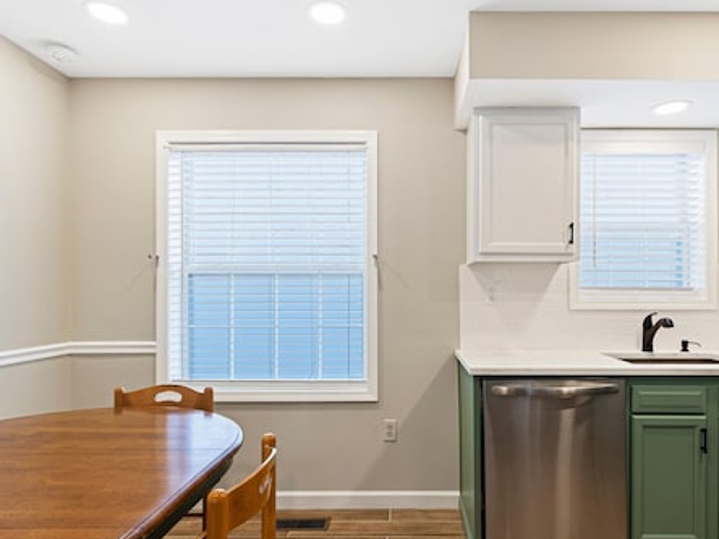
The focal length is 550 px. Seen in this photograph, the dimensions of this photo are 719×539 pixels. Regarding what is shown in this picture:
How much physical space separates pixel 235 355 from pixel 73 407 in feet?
3.20

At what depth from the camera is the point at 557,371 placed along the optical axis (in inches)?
91.5

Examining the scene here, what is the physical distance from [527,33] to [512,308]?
1.43 meters

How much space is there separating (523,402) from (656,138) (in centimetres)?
180

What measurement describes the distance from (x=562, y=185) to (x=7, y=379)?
2.89 metres

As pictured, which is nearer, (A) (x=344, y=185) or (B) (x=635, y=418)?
(B) (x=635, y=418)

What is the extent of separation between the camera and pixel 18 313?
287 cm

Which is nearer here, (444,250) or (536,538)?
(536,538)

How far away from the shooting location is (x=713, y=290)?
2.96 meters

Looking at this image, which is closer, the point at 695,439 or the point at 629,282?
the point at 695,439

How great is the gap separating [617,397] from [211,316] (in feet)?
7.23

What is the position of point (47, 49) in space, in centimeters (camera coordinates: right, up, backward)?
(-155, 110, -290)

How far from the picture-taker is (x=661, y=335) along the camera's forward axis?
2992 mm

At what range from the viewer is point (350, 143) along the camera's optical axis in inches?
124

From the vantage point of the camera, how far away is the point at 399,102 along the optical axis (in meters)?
3.14

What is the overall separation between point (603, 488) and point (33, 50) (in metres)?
3.48

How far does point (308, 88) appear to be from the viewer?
318cm

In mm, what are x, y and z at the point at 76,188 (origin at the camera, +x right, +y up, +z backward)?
(-1601, 458, -3267)

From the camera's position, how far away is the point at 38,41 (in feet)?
9.33

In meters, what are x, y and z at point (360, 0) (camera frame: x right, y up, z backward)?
(0.01, 1.13, -2.34)

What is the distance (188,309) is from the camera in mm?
3226
